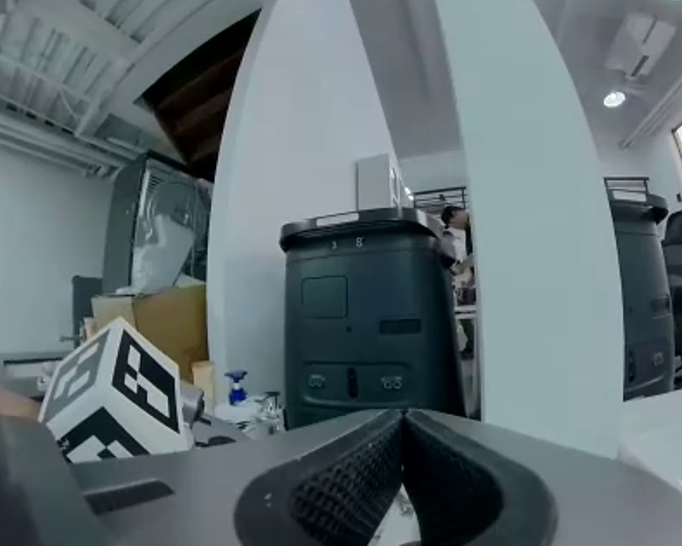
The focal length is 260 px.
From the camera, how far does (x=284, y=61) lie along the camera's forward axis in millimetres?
1209

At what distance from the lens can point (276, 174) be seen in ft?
3.821

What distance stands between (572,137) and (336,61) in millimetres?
2180

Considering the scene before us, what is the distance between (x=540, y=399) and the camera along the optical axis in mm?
270

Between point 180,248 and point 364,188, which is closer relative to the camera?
point 180,248

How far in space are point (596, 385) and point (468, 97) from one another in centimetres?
49.3

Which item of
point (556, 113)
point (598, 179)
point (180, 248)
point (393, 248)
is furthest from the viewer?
point (180, 248)

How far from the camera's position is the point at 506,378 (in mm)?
296

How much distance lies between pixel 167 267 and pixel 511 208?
1.791m

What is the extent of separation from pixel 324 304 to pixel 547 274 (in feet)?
2.009

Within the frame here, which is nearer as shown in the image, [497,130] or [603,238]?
[603,238]

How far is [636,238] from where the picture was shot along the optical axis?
439 mm

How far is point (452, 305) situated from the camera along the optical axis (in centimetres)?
76.0

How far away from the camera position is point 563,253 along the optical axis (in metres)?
0.276

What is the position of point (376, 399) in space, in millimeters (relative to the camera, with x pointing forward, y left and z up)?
(690, -90, -358)

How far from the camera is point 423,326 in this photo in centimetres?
68.6

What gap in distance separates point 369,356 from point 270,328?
0.499 metres

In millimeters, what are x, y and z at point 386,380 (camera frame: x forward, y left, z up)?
(688, -120, -301)

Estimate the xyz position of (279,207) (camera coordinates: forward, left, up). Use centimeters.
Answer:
(118.1, 27.9, 29.3)

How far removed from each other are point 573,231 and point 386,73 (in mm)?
4859

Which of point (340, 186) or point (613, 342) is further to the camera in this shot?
point (340, 186)

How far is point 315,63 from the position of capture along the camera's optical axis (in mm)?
1517

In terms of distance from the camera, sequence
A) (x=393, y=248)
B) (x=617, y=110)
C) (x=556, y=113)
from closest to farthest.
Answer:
(x=556, y=113)
(x=393, y=248)
(x=617, y=110)
